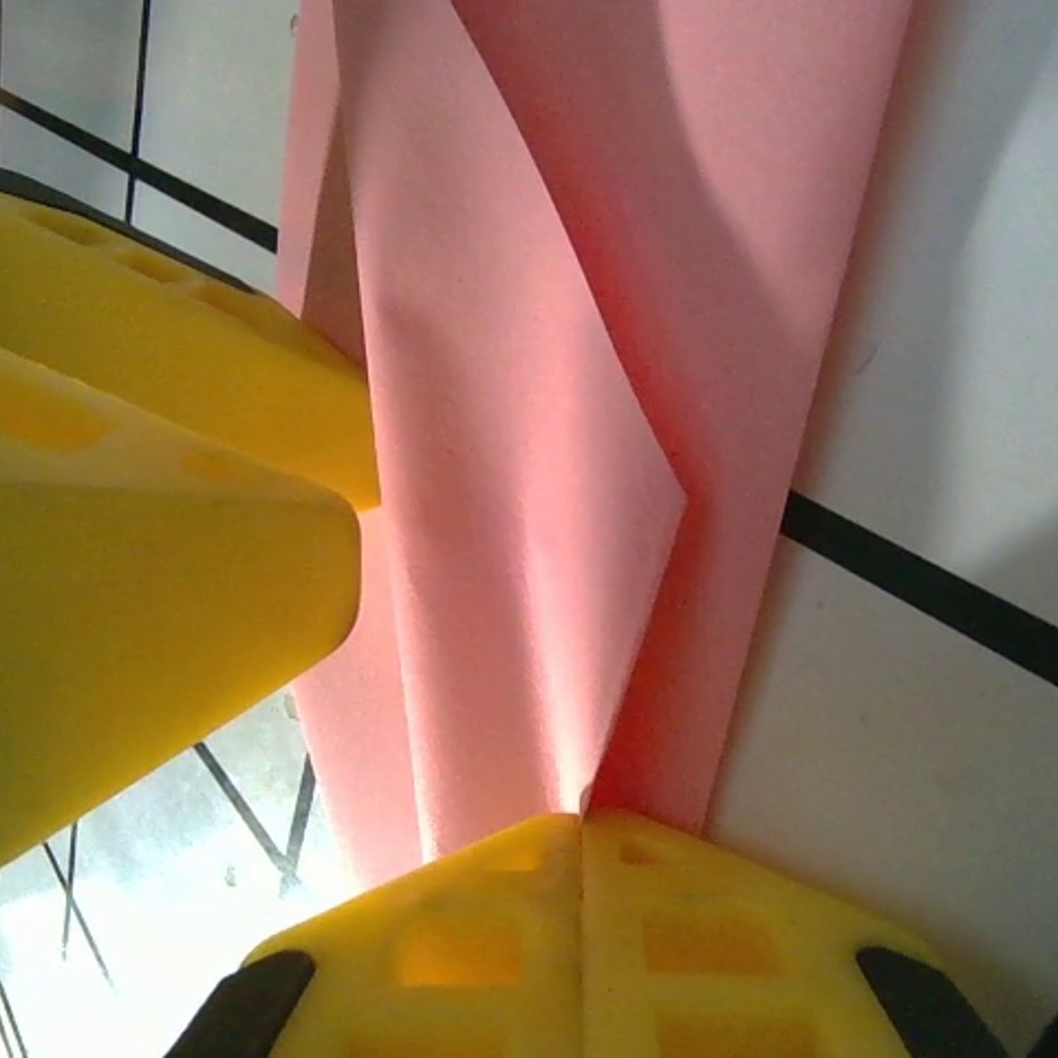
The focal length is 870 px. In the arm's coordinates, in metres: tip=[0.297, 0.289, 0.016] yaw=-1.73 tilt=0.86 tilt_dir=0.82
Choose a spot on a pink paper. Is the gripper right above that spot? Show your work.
Pink paper: at (607, 192)
Spot straight below the gripper: (612, 845)
Error right in the image ≈ 0.005 m
Error up in the image ≈ 0.069 m
Image right, in the arm's axes = (cos(yaw), sin(yaw)) = (cos(-1.73), sin(-1.73)) = (-0.159, -0.987)
Image up, in the arm's axes = (-sin(yaw), cos(yaw)) = (0.987, -0.159)
Move = error right × image right + error up × image up = 0.005 × (-0.159, -0.987) + 0.069 × (0.987, -0.159) = (0.067, -0.016) m
New position = tip + move = (0.297, 0.289) + (0.067, -0.016) = (0.364, 0.273) m
Length of the move = √(0.067² + (-0.016)²) = 0.069 m
Lined up (within 0.02 m)? 0.069 ≥ 0.02, so no
